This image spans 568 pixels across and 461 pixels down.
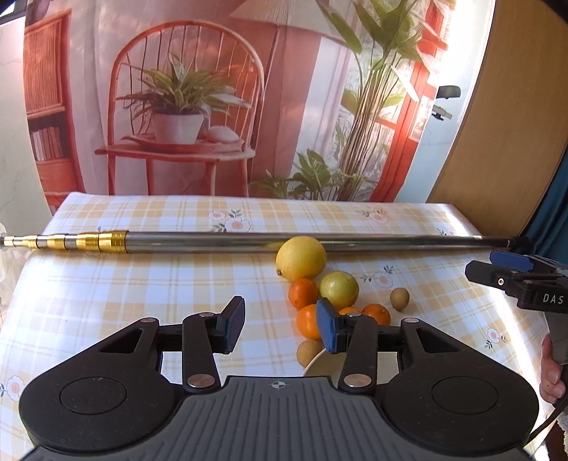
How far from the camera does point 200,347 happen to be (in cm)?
7.5

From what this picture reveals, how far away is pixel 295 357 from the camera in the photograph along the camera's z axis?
0.250 m

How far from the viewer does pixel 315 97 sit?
61.1 cm

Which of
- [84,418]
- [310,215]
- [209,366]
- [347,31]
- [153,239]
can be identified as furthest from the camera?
[347,31]

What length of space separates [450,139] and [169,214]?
1078 mm

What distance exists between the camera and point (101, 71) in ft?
1.488

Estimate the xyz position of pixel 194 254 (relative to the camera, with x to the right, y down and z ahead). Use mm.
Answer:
(-109, 20, 331)

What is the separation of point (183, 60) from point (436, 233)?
2.252ft

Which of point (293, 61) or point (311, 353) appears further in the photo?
point (293, 61)

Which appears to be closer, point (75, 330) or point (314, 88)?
point (75, 330)

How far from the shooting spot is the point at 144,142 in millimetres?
620

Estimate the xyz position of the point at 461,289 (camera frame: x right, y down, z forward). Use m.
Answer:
(0.305, 0.083, 0.362)

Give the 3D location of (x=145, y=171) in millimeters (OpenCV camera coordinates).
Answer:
(-383, -194, 678)

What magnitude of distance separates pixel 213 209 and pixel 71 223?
0.795 feet

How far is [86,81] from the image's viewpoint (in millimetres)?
456

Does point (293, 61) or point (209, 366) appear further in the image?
point (293, 61)

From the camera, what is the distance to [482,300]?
0.348 m

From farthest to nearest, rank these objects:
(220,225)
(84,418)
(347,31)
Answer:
(347,31)
(220,225)
(84,418)

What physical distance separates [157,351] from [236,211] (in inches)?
13.95

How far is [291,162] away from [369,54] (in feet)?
1.261

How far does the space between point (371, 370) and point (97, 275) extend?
326 millimetres

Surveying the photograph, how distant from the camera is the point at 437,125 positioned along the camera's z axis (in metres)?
0.842

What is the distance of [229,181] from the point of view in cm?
74.5
